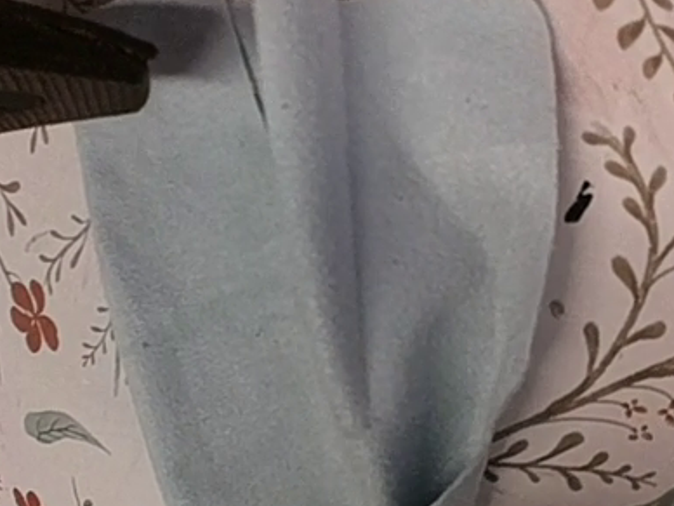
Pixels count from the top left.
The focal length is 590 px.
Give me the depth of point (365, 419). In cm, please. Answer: 9.0 centimetres
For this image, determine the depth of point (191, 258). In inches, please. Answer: 4.0 inches
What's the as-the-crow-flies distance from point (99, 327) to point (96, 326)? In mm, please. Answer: 1 millimetre
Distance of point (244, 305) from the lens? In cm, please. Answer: 9.9 centimetres
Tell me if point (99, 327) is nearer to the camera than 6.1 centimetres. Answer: no
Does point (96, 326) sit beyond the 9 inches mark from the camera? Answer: no
